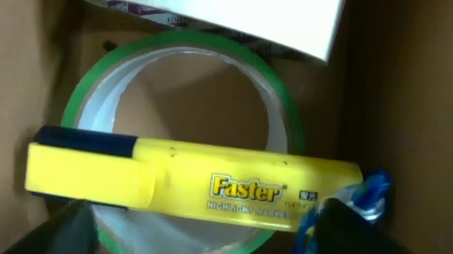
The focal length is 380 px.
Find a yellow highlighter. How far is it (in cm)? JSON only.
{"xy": [253, 189], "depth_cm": 11.7}
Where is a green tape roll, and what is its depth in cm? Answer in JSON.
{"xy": [100, 87], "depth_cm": 13.8}
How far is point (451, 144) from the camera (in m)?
0.096
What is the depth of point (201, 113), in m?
0.184
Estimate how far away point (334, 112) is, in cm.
18.2
